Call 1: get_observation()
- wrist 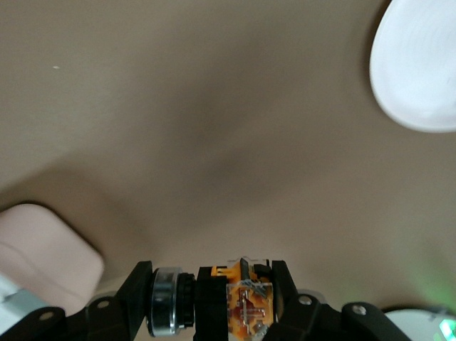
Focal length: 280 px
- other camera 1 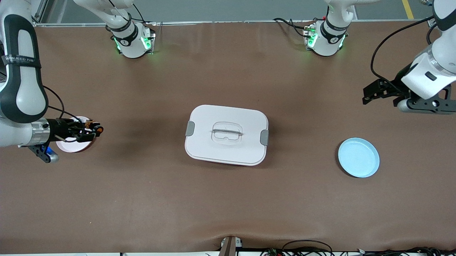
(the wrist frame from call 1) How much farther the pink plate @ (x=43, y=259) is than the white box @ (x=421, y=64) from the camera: 12cm.
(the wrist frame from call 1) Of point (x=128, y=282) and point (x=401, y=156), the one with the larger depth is point (x=401, y=156).
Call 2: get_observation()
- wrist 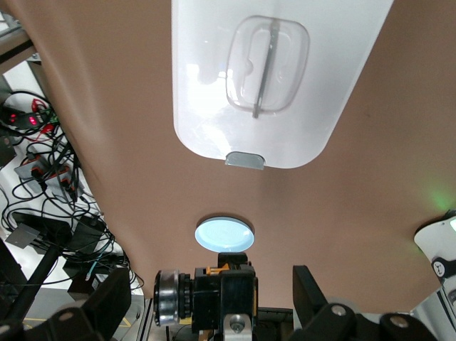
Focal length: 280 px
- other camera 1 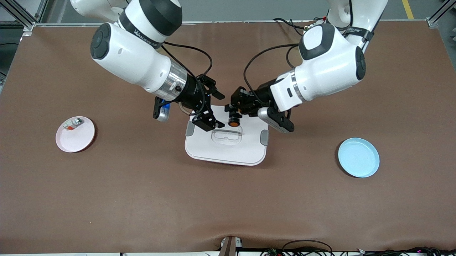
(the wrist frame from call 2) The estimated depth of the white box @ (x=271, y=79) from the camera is 36cm.
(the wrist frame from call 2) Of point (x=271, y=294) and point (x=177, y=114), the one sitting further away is point (x=271, y=294).
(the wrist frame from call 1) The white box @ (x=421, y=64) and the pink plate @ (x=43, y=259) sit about 55cm from each other.
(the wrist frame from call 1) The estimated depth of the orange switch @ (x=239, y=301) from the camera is 14cm.
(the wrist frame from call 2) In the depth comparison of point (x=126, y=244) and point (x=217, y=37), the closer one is point (x=217, y=37).
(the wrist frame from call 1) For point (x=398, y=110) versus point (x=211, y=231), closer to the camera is point (x=398, y=110).
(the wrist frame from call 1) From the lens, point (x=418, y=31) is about 27cm away.
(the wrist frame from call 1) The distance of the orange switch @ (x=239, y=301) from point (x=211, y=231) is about 33cm.
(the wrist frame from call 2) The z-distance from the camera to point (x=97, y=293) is 12cm.
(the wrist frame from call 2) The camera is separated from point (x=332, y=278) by 104cm.
